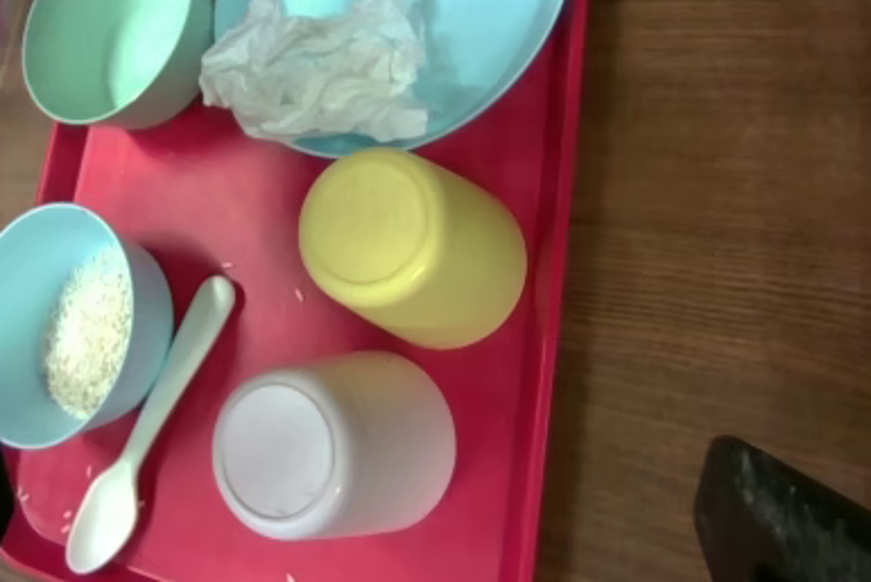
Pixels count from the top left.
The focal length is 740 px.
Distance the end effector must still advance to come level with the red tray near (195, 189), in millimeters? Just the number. 290
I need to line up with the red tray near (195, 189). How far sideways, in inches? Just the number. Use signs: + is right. -3
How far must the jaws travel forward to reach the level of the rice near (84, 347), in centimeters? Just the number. 25
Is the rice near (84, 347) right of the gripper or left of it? left
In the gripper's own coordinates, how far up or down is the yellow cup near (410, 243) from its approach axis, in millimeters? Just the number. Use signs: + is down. 43
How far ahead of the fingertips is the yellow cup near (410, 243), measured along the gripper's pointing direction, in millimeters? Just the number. 143
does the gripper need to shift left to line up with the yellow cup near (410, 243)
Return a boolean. False
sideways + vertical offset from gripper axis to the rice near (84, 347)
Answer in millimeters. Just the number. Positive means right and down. [-141, 162]
